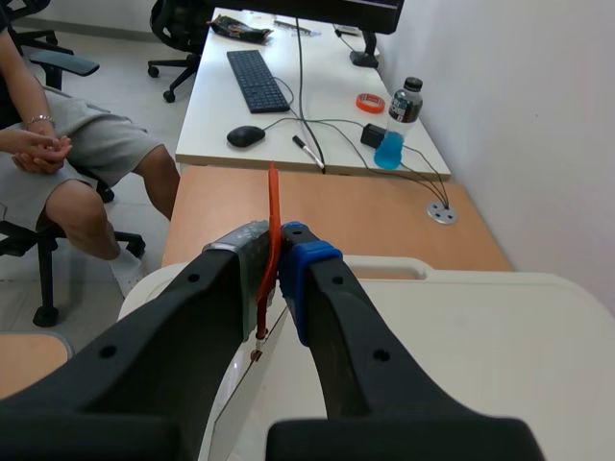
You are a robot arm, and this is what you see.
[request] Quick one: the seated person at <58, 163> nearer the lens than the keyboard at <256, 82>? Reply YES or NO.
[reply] YES.
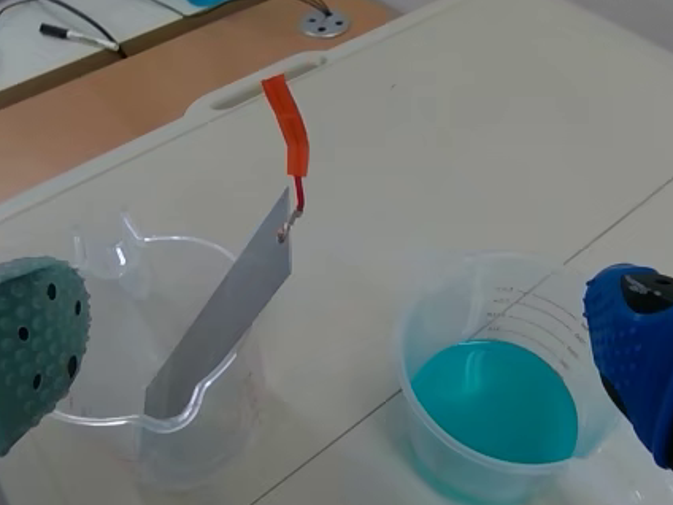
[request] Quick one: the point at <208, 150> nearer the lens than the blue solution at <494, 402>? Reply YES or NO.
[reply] NO.
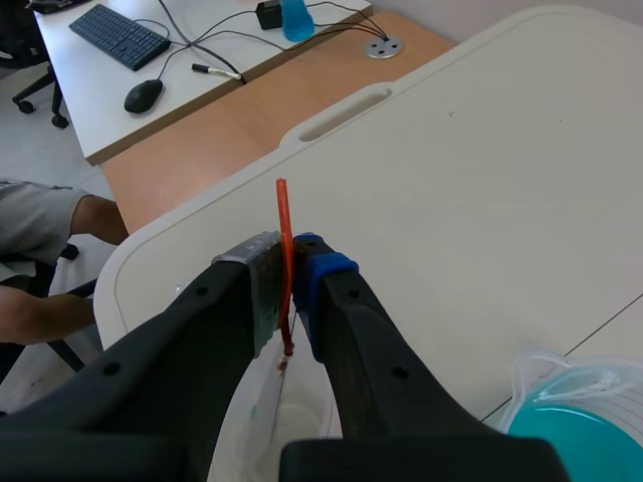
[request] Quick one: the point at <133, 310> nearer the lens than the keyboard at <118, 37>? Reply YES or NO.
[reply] YES.
